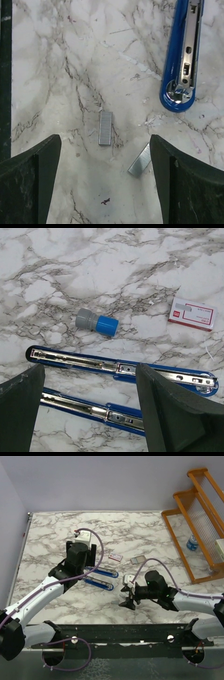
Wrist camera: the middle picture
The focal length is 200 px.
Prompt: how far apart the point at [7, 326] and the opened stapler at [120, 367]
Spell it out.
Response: Twenty-one centimetres

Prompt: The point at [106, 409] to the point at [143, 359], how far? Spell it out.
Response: Ten centimetres

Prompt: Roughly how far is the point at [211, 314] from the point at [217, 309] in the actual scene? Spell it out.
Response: Two centimetres

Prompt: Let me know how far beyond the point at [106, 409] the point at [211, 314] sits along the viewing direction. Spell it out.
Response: Four centimetres

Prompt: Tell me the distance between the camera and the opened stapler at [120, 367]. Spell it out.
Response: Twenty-nine centimetres

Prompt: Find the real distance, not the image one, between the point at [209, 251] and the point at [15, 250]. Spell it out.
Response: Thirty-six centimetres

